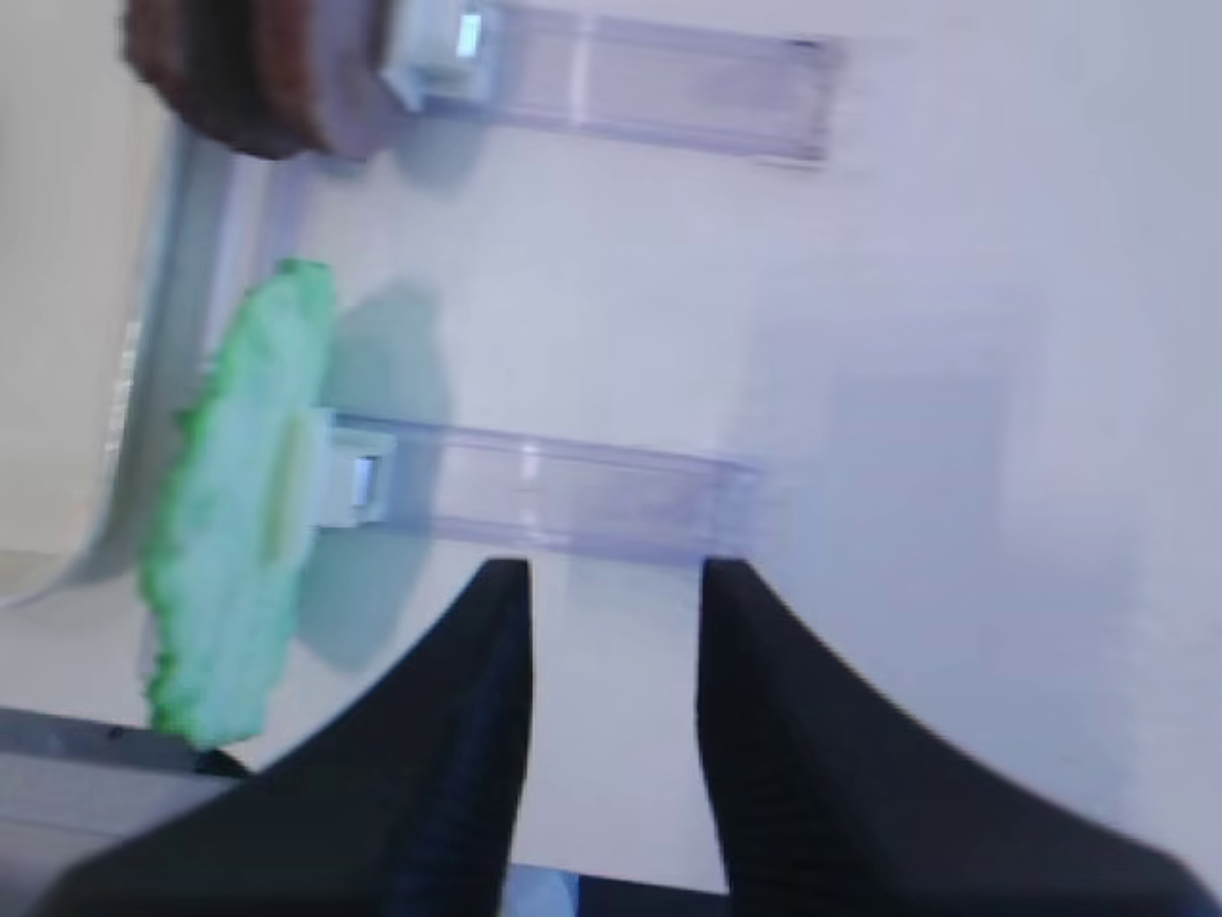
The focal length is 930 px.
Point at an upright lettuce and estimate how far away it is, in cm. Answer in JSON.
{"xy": [239, 505], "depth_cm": 21.1}
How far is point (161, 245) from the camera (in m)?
0.278
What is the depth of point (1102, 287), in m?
0.279
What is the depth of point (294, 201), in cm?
28.5
